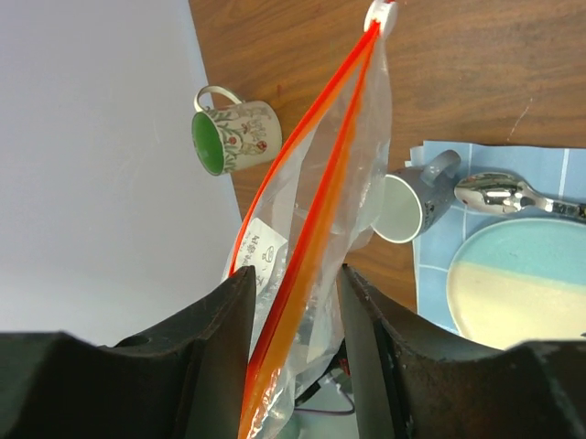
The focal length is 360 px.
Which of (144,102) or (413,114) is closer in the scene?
(413,114)

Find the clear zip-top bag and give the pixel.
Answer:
(343, 174)

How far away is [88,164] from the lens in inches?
25.30

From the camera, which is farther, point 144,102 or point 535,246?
point 144,102

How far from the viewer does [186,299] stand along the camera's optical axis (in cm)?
80.2

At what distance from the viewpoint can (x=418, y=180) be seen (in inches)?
12.82

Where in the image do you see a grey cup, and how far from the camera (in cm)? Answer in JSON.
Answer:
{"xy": [412, 206], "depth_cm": 33.1}

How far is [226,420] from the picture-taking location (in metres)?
0.084

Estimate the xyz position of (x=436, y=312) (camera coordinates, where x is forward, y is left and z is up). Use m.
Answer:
(0.456, -0.173, -0.111)

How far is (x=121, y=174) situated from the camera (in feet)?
2.226

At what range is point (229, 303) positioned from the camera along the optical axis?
0.097 metres

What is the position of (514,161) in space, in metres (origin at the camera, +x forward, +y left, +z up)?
(0.323, -0.193, 0.058)

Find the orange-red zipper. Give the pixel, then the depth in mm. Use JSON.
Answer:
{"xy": [324, 190], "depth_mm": 146}

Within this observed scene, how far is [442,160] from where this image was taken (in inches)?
12.20

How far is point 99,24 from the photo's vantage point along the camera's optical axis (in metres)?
0.619

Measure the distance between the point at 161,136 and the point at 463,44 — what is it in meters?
0.576

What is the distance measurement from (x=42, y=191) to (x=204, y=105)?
0.342m

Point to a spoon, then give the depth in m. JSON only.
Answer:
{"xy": [513, 194], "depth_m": 0.319}

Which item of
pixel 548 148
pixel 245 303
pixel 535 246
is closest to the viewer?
pixel 245 303

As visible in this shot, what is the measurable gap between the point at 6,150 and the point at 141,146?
0.207 meters

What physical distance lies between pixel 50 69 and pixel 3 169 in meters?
0.181
